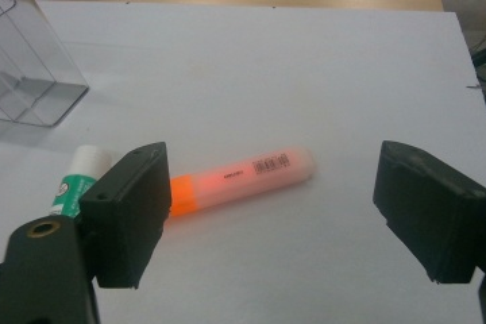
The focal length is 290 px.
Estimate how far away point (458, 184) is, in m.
0.07
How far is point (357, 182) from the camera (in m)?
0.20
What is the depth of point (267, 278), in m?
0.16
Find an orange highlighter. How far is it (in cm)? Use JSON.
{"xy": [243, 178], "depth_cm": 18.7}
